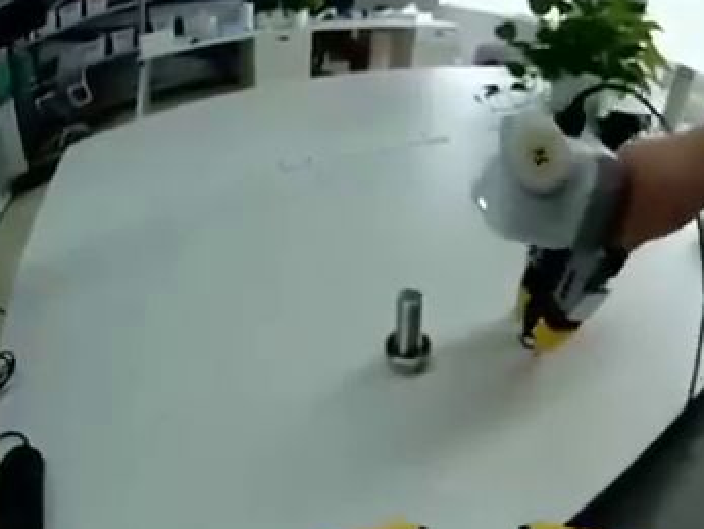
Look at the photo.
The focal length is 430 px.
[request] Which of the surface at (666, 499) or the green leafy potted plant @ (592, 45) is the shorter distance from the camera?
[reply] surface at (666, 499)
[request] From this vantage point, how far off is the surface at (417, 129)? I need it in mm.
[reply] 771
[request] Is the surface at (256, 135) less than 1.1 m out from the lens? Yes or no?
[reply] yes
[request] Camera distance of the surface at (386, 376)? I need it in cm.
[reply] 32.1
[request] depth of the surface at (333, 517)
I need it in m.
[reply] 0.234
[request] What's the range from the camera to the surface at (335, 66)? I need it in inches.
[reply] 144.1
